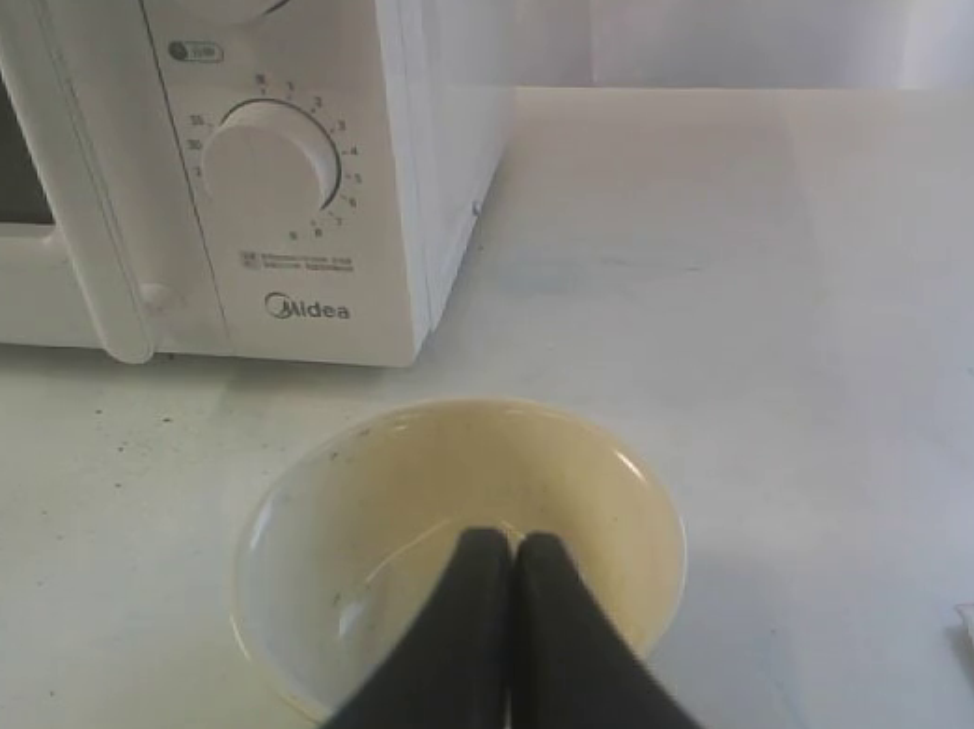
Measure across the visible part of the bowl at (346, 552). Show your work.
Real size ~ 12.8 cm
Edges: (234, 590), (671, 501)
Size in pixels = sqrt((671 - 234)**2 + (590 - 501)**2) = 446 px
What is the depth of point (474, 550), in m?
0.11
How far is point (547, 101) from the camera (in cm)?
70.2
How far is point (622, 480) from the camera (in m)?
0.29
